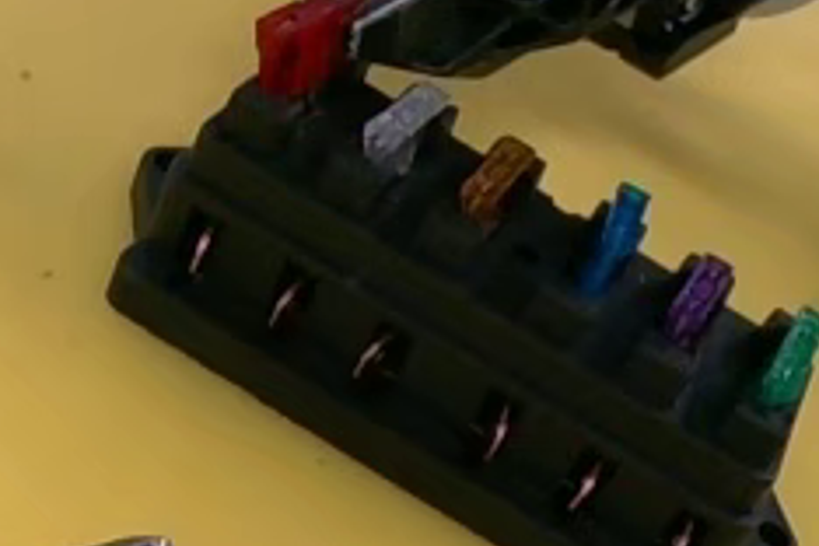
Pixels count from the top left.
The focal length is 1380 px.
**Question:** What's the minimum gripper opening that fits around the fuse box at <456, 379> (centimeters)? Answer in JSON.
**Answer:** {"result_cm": 4.6}

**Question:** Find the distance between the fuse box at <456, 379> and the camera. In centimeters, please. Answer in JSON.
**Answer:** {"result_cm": 18.7}

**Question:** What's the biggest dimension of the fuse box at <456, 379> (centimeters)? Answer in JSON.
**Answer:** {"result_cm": 9.2}

